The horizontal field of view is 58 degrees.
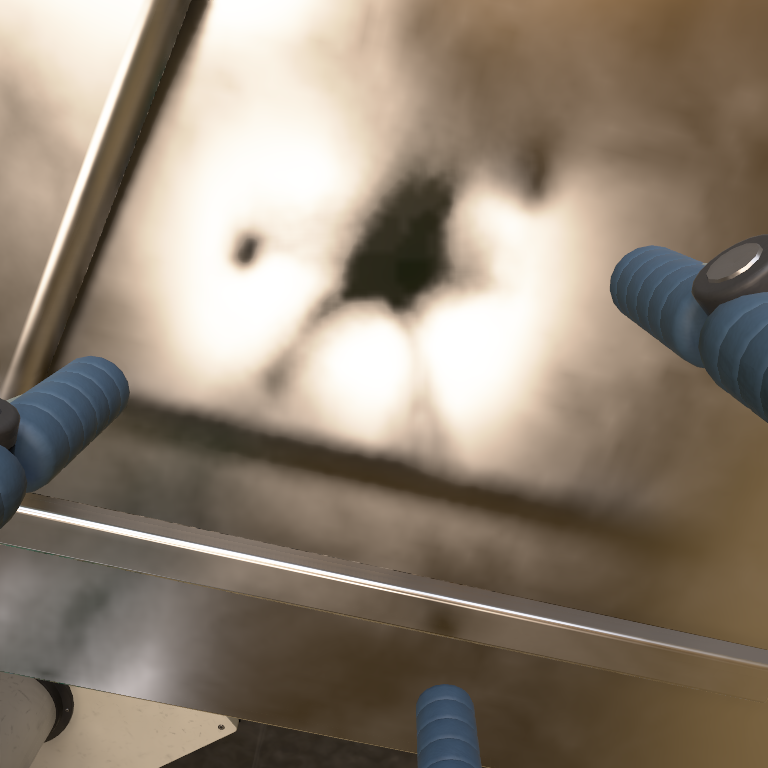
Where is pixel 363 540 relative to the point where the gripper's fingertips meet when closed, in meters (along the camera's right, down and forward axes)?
(-0.010, 0.038, 0.098)

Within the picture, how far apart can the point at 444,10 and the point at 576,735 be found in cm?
28.5

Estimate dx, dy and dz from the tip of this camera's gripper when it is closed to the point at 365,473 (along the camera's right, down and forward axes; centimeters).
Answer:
(-0.9, 1.1, 8.8)

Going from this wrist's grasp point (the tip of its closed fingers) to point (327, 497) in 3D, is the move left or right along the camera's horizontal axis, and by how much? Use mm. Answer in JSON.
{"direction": "left", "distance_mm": 23}

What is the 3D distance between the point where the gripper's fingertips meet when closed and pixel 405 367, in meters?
0.078

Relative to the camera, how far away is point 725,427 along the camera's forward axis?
0.800 ft

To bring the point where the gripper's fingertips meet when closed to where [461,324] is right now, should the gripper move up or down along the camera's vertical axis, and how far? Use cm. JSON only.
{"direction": "up", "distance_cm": 4.2}

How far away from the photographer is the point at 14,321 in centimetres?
21.5

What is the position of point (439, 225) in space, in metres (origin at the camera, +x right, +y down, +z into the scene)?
(0.018, -0.051, 0.221)

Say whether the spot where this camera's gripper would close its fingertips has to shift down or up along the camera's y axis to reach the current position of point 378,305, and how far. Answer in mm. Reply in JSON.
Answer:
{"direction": "up", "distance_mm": 48}

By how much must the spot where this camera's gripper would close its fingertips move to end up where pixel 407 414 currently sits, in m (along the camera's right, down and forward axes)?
(0.006, -0.011, 0.079)

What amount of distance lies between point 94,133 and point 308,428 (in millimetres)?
116

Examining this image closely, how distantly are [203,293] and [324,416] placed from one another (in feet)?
0.195

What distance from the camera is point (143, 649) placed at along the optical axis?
28.5 centimetres

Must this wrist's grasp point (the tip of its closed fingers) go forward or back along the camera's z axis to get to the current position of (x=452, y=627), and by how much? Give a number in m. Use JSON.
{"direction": "forward", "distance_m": 0.044}

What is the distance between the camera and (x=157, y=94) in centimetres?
20.9

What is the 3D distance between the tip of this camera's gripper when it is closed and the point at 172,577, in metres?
0.085

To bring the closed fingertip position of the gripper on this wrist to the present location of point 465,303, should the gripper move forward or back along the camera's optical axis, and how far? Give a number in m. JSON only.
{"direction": "forward", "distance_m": 0.065}

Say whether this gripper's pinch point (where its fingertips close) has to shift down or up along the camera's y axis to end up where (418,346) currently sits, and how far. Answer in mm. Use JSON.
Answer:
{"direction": "up", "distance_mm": 35}

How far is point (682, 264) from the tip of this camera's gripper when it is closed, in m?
0.079
